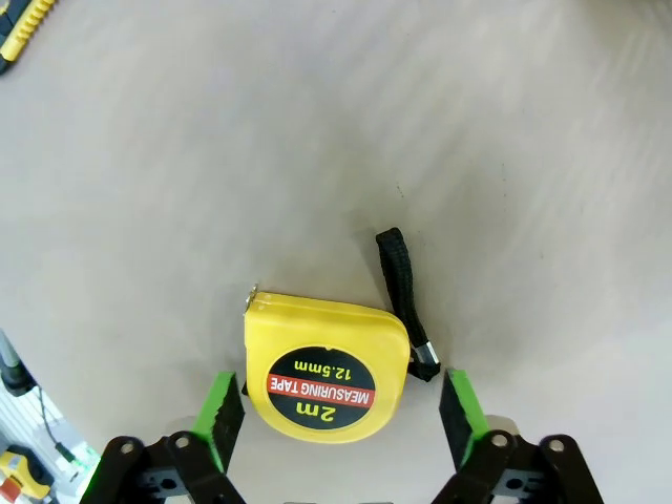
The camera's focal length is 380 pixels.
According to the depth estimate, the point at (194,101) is 13.2 cm from the camera.
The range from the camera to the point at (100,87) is 13.3 cm.
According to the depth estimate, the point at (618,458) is 16.2 cm from the camera.
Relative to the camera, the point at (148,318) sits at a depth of 17.3 cm.
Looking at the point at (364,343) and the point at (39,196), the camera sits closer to the point at (364,343).
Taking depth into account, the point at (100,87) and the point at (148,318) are 11.1 cm apart.
